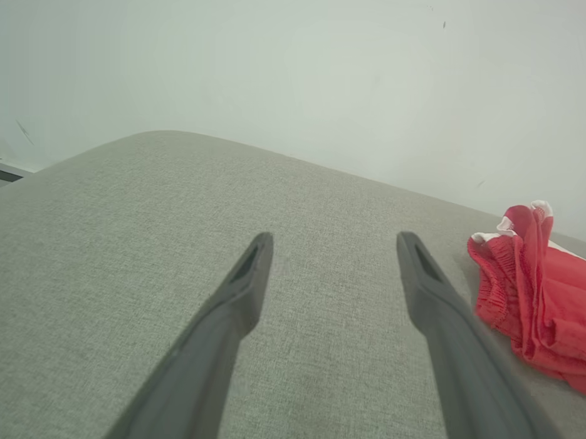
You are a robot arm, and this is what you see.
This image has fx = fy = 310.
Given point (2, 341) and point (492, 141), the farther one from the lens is point (492, 141).
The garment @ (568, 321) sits 0.19 meters from the camera.
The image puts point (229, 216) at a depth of 0.31 meters.
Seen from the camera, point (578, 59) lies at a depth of 0.46 meters.
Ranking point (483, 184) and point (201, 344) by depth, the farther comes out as point (483, 184).
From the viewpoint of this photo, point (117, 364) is 0.18 meters away.
